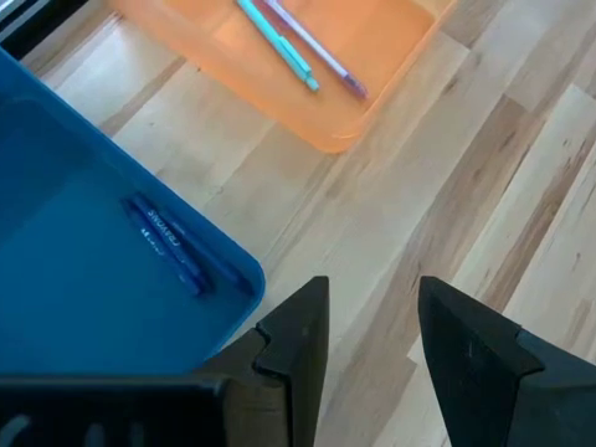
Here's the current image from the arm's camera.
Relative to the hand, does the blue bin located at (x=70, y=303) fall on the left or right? Left
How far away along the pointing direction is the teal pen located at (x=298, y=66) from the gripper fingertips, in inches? 9.6 in
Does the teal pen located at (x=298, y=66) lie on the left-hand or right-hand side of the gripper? Left
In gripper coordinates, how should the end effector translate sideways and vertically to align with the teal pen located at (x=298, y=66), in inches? Left 1.9 in and up 2.6 in
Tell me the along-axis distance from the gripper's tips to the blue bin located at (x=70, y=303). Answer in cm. 13.4 cm
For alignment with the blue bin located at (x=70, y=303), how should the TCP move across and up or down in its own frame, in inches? Left 7.6 in and down 3.2 in
